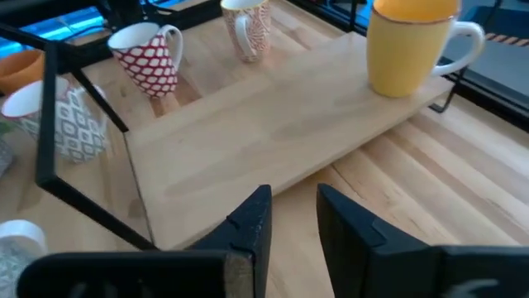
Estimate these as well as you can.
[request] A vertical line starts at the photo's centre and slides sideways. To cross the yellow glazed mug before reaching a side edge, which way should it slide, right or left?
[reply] right
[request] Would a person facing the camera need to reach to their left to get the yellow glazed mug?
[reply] yes
